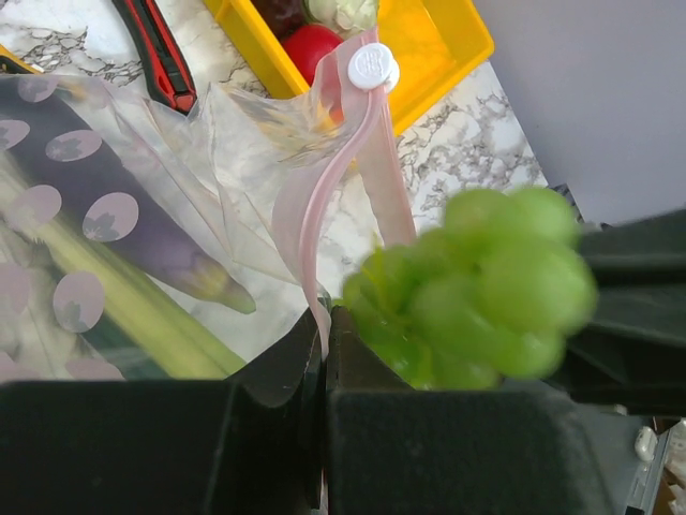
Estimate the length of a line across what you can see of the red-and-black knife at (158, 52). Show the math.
True size ≈ 3.5 cm
Edge pixels: (141, 60), (177, 45)
Apparent size = √((177 − 141)² + (60 − 45)²) = 39 px
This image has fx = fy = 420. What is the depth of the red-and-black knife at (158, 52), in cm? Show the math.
Depth = focal length × true size ÷ apparent size = 420 × 3.5 ÷ 39 = 37.7 cm
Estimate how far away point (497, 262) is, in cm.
8.3
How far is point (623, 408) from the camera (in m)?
0.151
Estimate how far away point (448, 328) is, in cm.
9.9
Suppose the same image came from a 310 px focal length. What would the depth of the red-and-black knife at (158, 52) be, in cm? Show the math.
Depth = focal length × true size ÷ apparent size = 310 × 3.5 ÷ 39 = 27.8 cm
